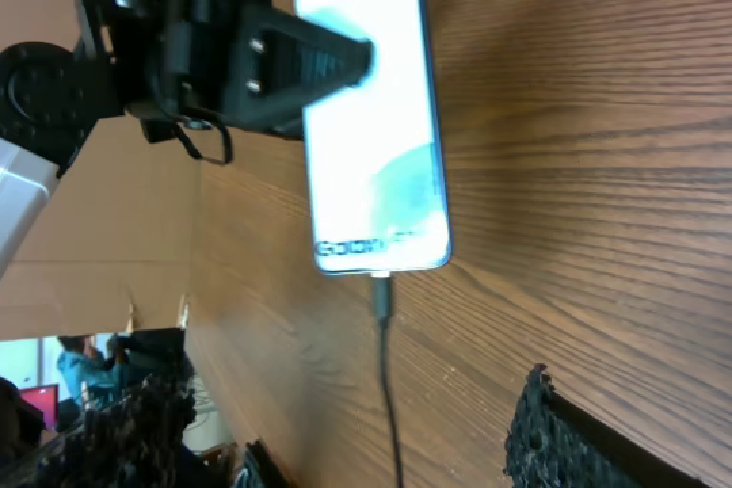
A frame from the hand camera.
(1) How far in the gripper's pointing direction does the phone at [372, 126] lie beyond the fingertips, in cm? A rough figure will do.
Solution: 13 centimeters or so.
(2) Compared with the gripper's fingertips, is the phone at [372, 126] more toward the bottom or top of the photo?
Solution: The phone at [372, 126] is nearer the top of the photo than the gripper's fingertips.
